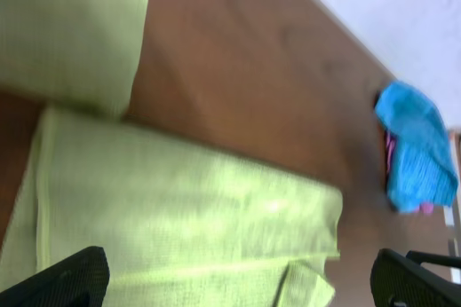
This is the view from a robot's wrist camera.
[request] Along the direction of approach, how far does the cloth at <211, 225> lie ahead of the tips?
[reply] 0.114 metres
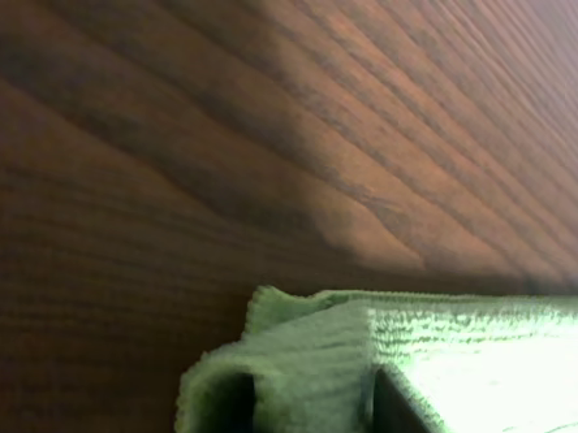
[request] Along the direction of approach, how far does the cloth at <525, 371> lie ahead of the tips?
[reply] 0.056 metres
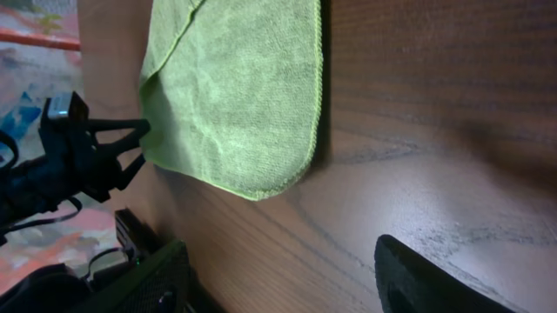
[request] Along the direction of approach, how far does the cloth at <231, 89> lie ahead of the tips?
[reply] 0.168 metres
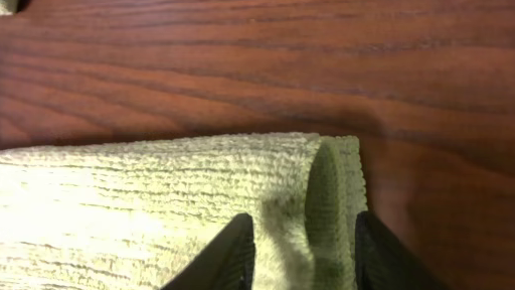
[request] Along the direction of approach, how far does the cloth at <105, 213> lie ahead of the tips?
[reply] 0.038 metres
